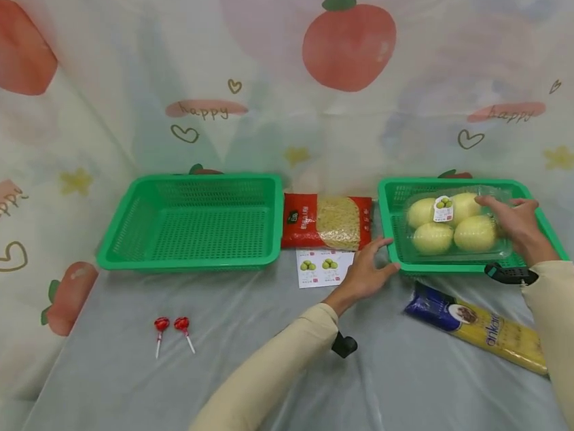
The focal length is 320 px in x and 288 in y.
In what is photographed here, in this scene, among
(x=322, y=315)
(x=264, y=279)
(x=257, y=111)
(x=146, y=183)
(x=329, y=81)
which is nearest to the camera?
(x=322, y=315)

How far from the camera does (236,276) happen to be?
70.7 cm

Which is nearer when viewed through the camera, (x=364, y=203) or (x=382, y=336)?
(x=382, y=336)

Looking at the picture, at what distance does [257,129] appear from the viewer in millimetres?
665

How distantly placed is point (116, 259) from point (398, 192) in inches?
24.78

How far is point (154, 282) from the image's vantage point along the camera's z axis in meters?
0.713

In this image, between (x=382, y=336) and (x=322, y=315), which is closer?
(x=322, y=315)

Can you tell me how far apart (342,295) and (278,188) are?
326mm

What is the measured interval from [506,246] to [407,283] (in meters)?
0.208

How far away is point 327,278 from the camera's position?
0.683 m

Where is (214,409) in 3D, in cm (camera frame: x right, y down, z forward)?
(-7.5, 22.6, 34.2)

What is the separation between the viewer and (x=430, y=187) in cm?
71.1

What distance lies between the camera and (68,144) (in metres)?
0.650

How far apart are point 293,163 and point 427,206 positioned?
1.032ft

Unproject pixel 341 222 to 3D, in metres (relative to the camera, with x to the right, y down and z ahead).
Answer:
(0.129, 0.019, 0.733)

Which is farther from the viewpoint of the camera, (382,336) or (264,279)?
(264,279)

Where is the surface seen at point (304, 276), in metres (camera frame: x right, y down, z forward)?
(0.040, 0.148, 0.689)

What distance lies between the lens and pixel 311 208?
768 millimetres

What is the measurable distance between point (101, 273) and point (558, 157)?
1044 mm

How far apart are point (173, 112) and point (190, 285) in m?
0.396

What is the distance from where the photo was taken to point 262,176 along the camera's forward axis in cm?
75.2

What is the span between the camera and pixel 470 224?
555 mm

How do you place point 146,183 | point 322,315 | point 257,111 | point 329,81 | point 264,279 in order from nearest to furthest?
point 322,315
point 329,81
point 257,111
point 264,279
point 146,183
